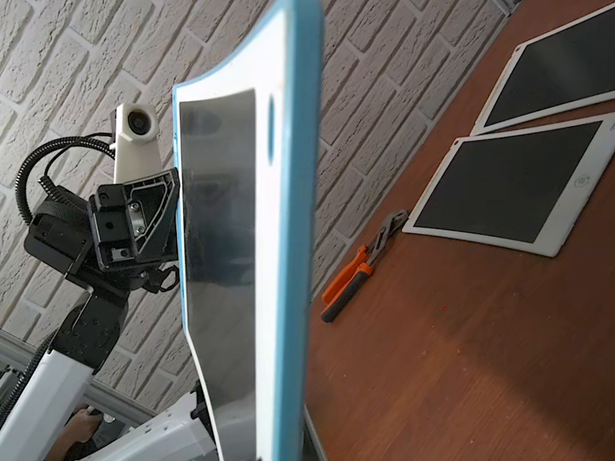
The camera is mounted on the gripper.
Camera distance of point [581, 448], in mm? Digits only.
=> 288
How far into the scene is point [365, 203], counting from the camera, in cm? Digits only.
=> 84.1
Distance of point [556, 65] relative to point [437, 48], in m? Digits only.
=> 0.299
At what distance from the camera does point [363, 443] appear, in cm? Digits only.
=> 45.6
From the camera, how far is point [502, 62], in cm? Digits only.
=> 66.2
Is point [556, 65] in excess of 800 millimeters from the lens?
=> no
